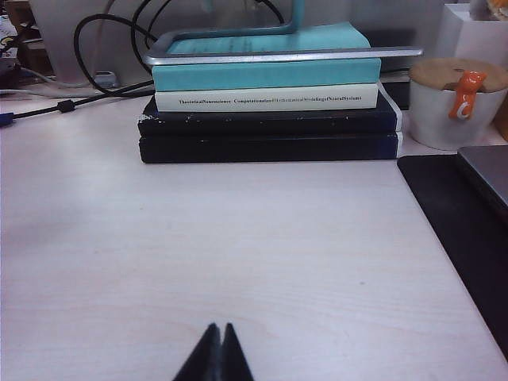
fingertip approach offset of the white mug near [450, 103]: 0.313 m
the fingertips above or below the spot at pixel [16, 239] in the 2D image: below
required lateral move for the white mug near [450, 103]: right
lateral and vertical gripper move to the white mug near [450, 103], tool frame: right by 0.203 m, down by 0.040 m
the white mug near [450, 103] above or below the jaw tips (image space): above
